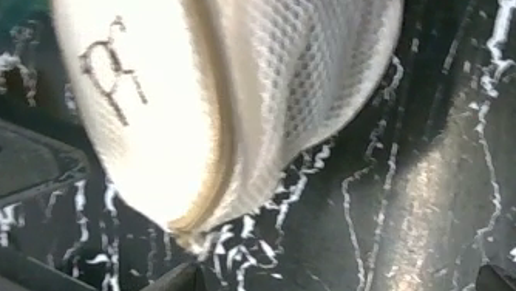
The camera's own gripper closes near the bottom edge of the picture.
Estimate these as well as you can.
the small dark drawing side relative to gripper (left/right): Left.
